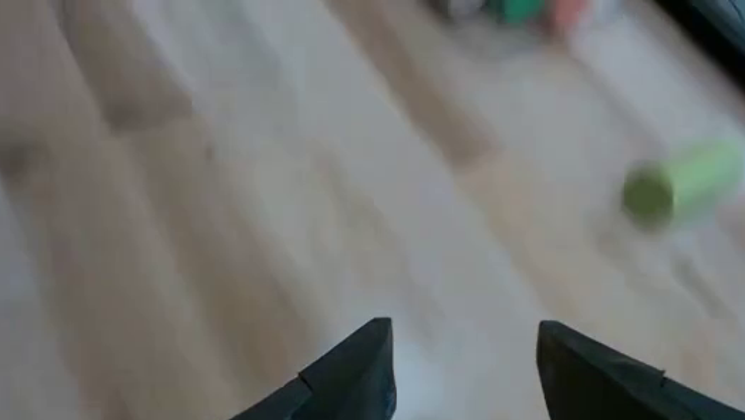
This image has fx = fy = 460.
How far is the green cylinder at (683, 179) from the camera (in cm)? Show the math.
Actual size ≈ 3.3 cm
Opposite edges: (675, 157), (695, 212)
Apparent size = √((695 − 675)² + (212 − 157)²) = 59 px
Distance from the camera = focal length × actual size / apparent size = 460 × 3.3 / 59 = 25.7 cm
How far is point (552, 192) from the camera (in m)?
0.243
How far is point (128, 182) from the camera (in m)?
0.199
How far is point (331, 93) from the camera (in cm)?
24.3
